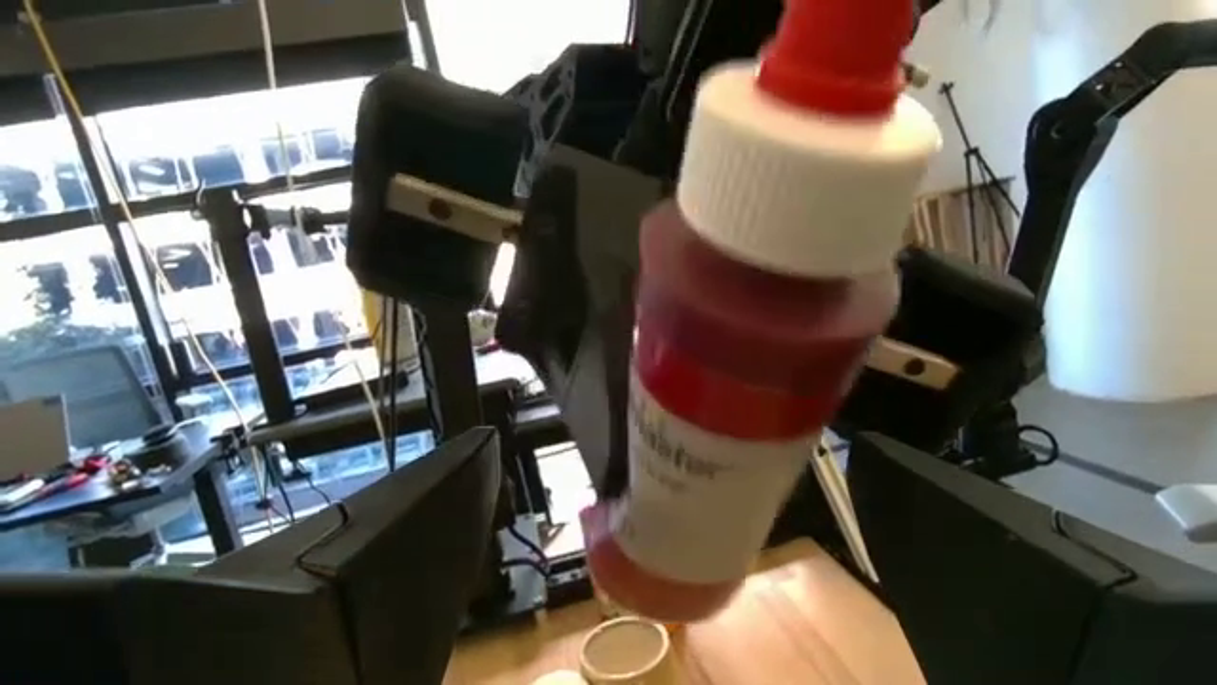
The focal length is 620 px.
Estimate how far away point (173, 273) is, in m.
2.866
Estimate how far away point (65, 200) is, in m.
2.721
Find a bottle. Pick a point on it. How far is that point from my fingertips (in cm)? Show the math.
Where the fingertips would meet: at (671, 456), depth ≈ 11.0 cm
Bottle: at (771, 246), depth ≈ 6.8 cm
Forward = object depth - fingertip depth = 6.8 - 11.0 = -4.2 cm
Right of the fingertips ≈ 0.7 cm
Down from the fingertips ≈ -3.0 cm
Straight-line distance = sqrt(forward^2 + right^2 + down^2) = sqrt((-4.2)^2 + 0.7^2 + (-3.0)^2) = 5.2 cm
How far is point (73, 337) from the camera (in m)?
2.804
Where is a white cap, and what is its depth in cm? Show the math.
Pixel: (801, 179)
Edges: (684, 151), (913, 199)
Span in pixels = sqrt((913 - 684)^2 + (199 - 151)^2) = 234 px
Actual span ≈ 2.6 cm
Depth = focal length * actual span / span in pixels = 620 * 2.6 / 234 = 6.9 cm
